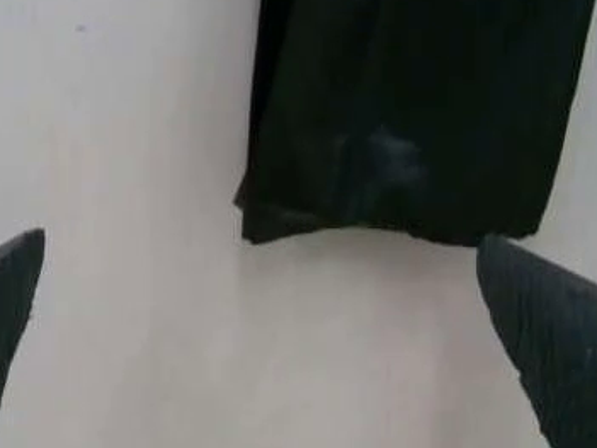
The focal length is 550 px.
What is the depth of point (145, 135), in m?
0.523
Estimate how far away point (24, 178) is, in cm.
52.0
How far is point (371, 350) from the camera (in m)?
0.635
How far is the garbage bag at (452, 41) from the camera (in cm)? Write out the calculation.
Real size ≈ 28.9 cm
Edge pixels: (260, 23), (582, 54)
Size in the image = √((582 - 260)² + (54 - 23)²) = 323 px
Distance = focal length · real size / size in the image = 550 · 28.9 / 323 = 49.2 cm
